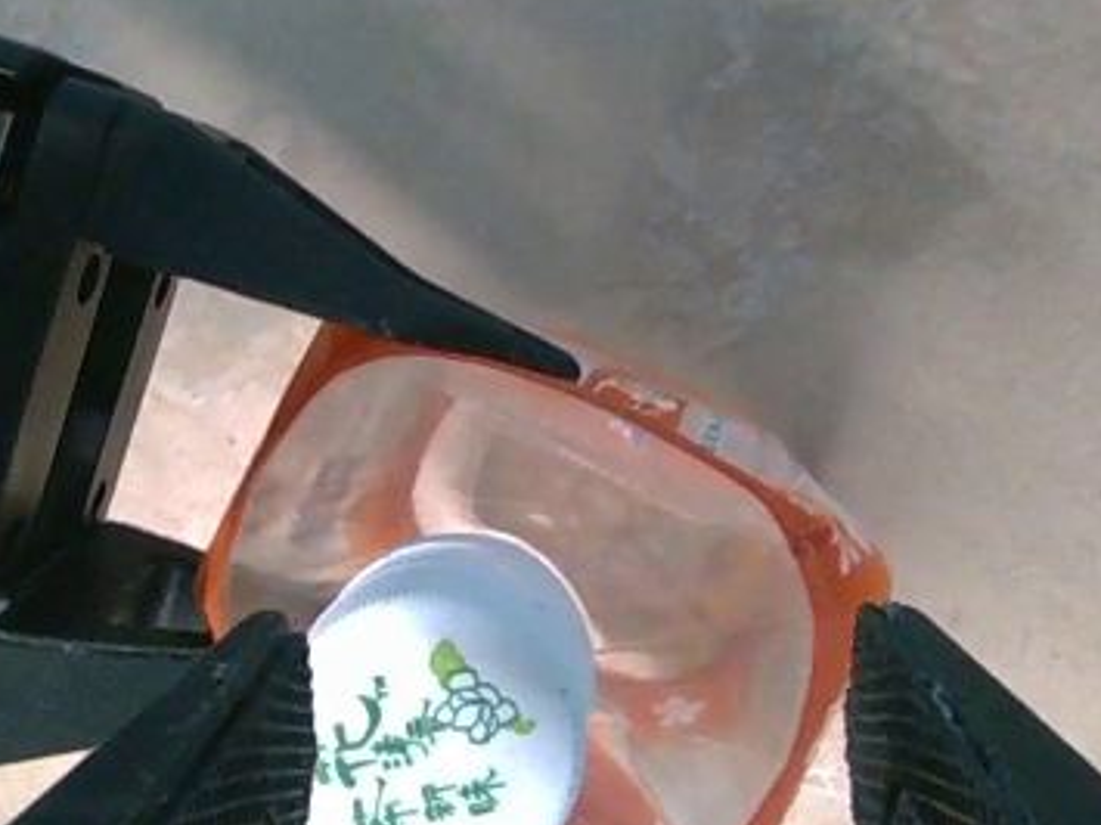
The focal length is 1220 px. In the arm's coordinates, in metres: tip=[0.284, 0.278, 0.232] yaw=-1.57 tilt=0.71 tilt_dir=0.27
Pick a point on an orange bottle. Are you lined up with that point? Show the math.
Orange bottle: pixel (721, 575)
Spot straight below the gripper: (714, 594)
Offset right in the picture ≈ 0.001 m
Offset up in the picture ≈ 0.003 m
Picture right, in the arm's axes = (cos(yaw), sin(yaw)) = (cos(-1.57), sin(-1.57)) = (0.001, -1.000)
Picture up, in the arm's axes = (-sin(yaw), cos(yaw)) = (1.000, 0.001)
Move = offset right * picture right + offset up * picture up = 0.001 * (0.001, -1.000) + 0.003 * (1.000, 0.001) = (0.003, -0.001) m
Target = tip + move = (0.284, 0.278) + (0.003, -0.001) = (0.287, 0.277) m
Length of the move = sqrt(0.003^2 + (-0.001)^2) = 0.003 m
Lined up (within 0.02 m)? 0.003 < 0.02, so yes
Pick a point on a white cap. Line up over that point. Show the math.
White cap: pixel (451, 655)
Spot straight below the gripper: (714, 594)
Offset right in the picture ≈ -0.015 m
Offset up in the picture ≈ -0.001 m
Picture right, in the arm's axes = (cos(yaw), sin(yaw)) = (cos(-1.57), sin(-1.57)) = (0.001, -1.000)
Picture up, in the arm's axes = (-sin(yaw), cos(yaw)) = (1.000, 0.001)
Move = offset right * picture right + offset up * picture up = -0.015 * (0.001, -1.000) + (-0.001) * (1.000, 0.001) = (-0.001, 0.015) m
Target = tip + move = (0.284, 0.278) + (-0.001, 0.015) = (0.283, 0.293) m
Length of the move = sqrt((-0.001)^2 + 0.015^2) = 0.015 m
Lined up to begin with (within 0.02 m)? 0.015 < 0.02, so yes
